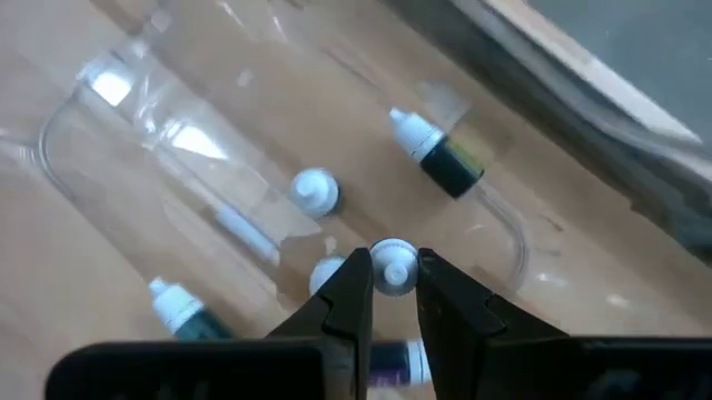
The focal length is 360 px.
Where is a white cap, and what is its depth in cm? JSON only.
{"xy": [315, 187], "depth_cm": 13.7}
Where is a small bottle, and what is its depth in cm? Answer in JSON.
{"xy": [189, 320], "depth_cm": 15.2}
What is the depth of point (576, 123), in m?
0.161
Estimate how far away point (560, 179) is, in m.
0.167
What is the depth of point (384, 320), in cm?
16.7
